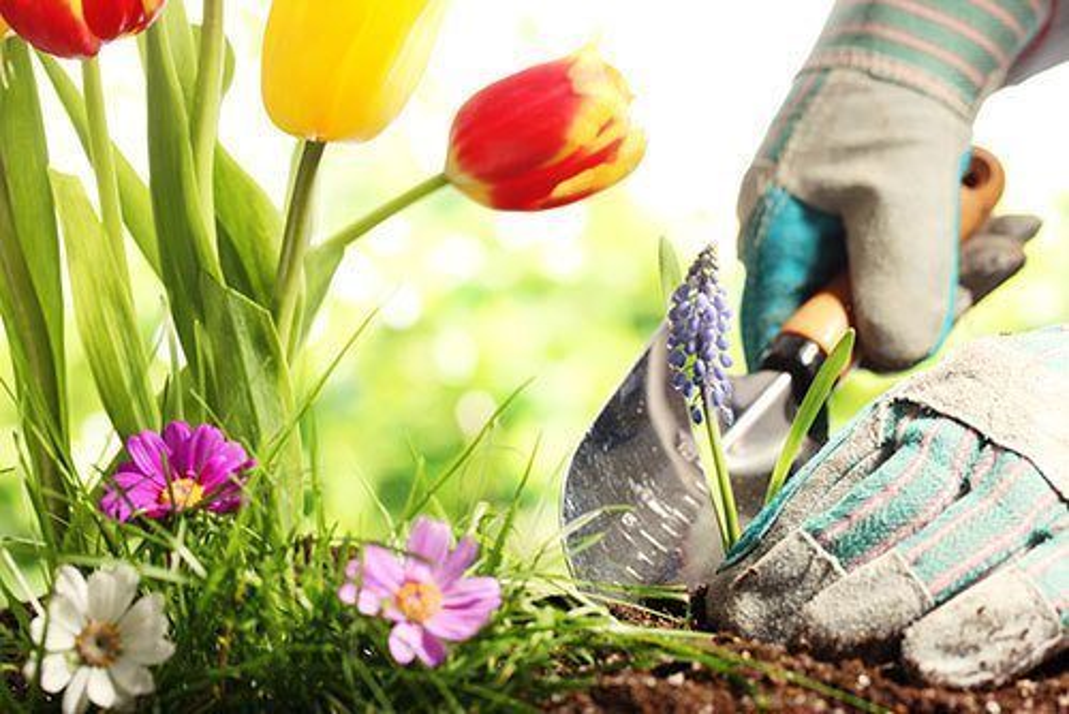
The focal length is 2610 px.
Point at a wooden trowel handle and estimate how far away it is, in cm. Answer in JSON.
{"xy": [837, 293], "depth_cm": 123.2}
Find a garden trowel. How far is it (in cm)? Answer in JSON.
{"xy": [661, 454], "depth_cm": 113.8}
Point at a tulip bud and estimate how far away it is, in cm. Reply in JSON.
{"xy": [546, 135], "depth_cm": 96.8}
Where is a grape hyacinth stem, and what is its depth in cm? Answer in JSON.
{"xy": [706, 373], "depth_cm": 107.2}
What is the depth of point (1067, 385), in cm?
103.0
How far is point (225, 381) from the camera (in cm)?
102.3
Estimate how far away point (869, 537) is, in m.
0.981
